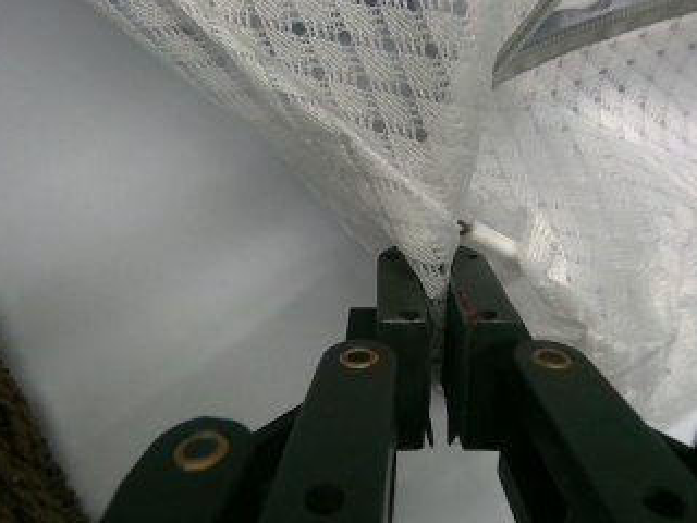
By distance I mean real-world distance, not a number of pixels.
[request] Give an estimate of the distance between pixel (654, 489) and pixel (138, 134). Reply in plain English.
[reply] The vector from pixel (654, 489) to pixel (138, 134) has a length of 5.4 inches.
[request] What depth does the camera see pixel (523, 205) at? Reply in plain English.
[reply] In camera coordinates, pixel (523, 205) has a depth of 4.3 inches.
[request] Relative to the camera, is pixel (380, 365) nearer than pixel (367, 299)? Write 1 for yes and 0 for no.
[reply] 1
[request] Please determine how far apart pixel (414, 308) and pixel (367, 299) are. Reply in plain English.
[reply] The distance from pixel (414, 308) to pixel (367, 299) is 1.9 inches.
[request] Camera-to-pixel (497, 129) range? Reply in plain English.
[reply] From where the picture was taken, pixel (497, 129) is about 4.5 inches away.
